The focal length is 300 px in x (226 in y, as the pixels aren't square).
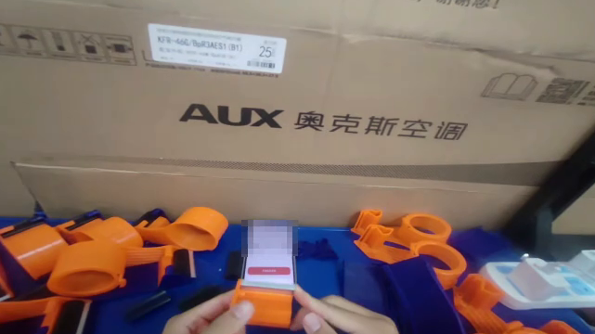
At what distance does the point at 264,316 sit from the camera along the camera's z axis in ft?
0.935

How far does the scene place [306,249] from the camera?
1.579 feet

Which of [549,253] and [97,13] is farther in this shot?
[549,253]

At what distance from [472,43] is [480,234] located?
18.34 inches

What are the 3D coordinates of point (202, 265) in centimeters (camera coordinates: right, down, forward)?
(-13.8, 18.8, 43.4)

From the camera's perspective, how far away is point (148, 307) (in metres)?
0.367

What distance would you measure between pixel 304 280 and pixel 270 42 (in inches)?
16.12

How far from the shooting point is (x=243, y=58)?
0.325 m

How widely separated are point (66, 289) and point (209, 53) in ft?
1.324

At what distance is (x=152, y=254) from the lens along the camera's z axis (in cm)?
42.0

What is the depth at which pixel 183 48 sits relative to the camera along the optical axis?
0.311 metres

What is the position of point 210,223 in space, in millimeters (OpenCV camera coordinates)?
(-129, 110, 439)

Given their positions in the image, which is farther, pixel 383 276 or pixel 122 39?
pixel 383 276

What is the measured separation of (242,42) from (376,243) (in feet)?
1.410

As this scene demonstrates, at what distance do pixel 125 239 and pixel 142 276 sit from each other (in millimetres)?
71

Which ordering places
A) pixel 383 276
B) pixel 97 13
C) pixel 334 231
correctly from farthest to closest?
pixel 334 231 > pixel 383 276 > pixel 97 13

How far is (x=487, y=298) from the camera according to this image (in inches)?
16.33

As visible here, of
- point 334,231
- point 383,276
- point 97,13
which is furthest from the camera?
point 334,231

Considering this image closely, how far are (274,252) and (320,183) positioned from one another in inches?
6.24

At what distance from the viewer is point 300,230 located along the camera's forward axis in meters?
0.508

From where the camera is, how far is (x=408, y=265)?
412 millimetres

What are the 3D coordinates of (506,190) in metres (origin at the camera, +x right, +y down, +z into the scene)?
(0.357, 0.053, 0.524)
